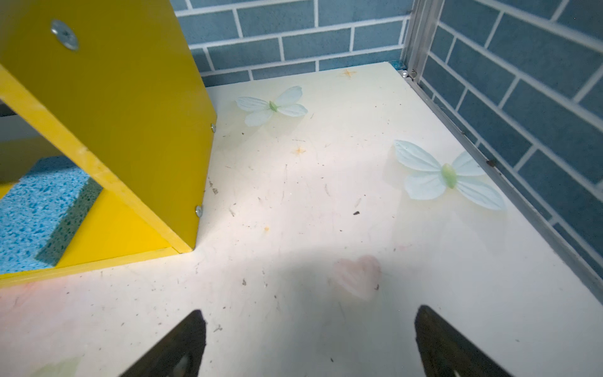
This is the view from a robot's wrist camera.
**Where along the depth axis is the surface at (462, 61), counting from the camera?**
~0.32 m

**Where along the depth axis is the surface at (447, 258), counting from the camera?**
~0.17 m

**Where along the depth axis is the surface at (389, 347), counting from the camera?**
~0.14 m

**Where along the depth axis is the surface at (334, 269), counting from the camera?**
~0.17 m

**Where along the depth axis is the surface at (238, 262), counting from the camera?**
~0.18 m

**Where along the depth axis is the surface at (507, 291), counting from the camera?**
~0.15 m

